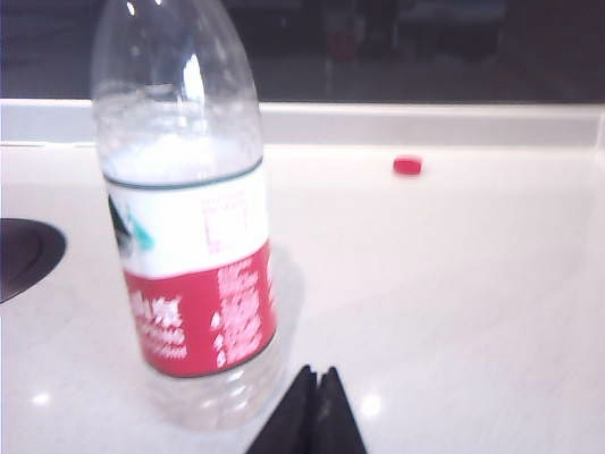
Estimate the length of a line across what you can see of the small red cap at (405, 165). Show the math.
Actual span ~ 3.2 cm
Endpoints: (393, 165), (421, 165)
Span in the image = 421 - 393 = 28 px
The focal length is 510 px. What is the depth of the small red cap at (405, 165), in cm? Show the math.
Distance = focal length * actual span / span in the image = 510 * 3.2 / 28 = 58.3 cm
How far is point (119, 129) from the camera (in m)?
0.19
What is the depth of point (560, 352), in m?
0.30
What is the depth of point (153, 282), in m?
0.21
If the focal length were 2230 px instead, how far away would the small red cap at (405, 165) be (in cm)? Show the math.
Distance = focal length * actual span / span in the image = 2230 * 3.2 / 28 = 254.9 cm
